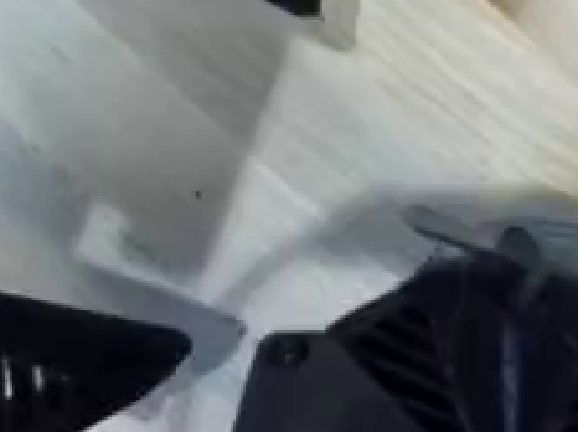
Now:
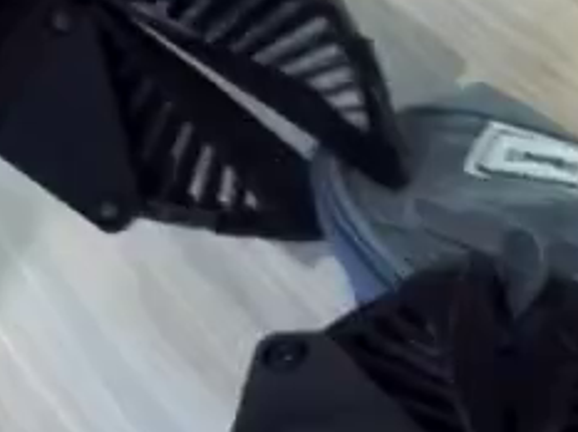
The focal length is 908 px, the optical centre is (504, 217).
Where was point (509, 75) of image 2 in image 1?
[546, 183]
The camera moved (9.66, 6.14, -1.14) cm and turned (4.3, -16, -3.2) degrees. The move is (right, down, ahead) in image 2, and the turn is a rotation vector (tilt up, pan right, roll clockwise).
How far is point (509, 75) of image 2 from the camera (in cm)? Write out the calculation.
Match in image 1: (546, 183)
Lens distortion: small
Corrected for the turn = (546, 183) rotated by (-4.3, 16, 3.2) degrees = (810, 262)
Disparity in x = 810 − 509 = 301 px
Pixels from centre = 810 − 504 = 306 px
Depth = (focal length × move right − pixels from centre × move ahead) / disparity = (908 × 9.66 − 306 × (-1.14)) / 301 = (8771.28 − (-348.84)) / 301 = 9120.12 / 301 = 30.3 cm
